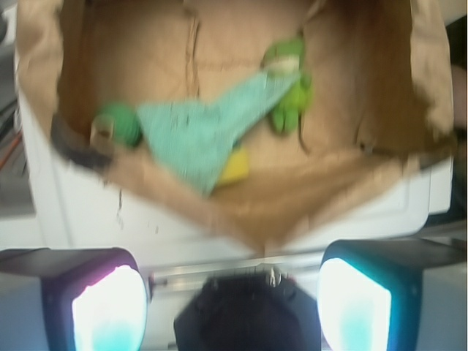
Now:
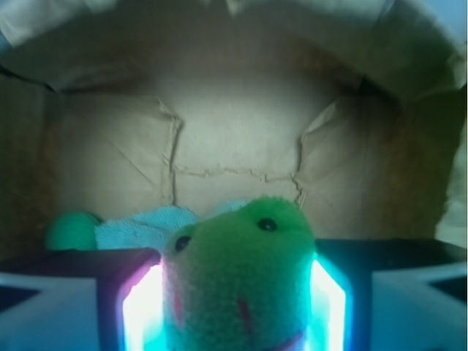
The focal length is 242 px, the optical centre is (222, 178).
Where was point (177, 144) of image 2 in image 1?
[196, 40]
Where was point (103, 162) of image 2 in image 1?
[134, 61]
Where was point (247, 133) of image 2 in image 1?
[255, 28]
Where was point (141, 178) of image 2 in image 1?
[168, 71]
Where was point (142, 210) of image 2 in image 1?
[172, 99]
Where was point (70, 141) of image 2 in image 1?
[103, 45]
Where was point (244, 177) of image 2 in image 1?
[256, 65]
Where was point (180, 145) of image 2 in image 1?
[200, 42]
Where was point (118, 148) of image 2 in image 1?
[145, 47]
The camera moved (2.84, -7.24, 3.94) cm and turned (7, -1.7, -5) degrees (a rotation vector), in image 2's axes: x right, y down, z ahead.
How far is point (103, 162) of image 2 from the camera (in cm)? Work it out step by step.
Match in image 1: (134, 61)
Lens distortion: small
Without the rotation = (134, 61) rotated by (-7, 1.7, 5) degrees = (155, 90)
Disparity in y = 90 - 162 = -72 px
Pixels from centre = 90 - 178 = -88 px
Depth = (focal length * move down - pixels from centre * move ahead) / disparity = (242 * (-7.24) - (-88) * 3.94) / (-72) = (-1752.08 - (-346.72)) / (-72) = -1405.36 / (-72) = 19.5 cm
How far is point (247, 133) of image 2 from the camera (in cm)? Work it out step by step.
Match in image 1: (255, 28)
Lens distortion: too large to triangulate
Estimated depth: about 19.2 cm
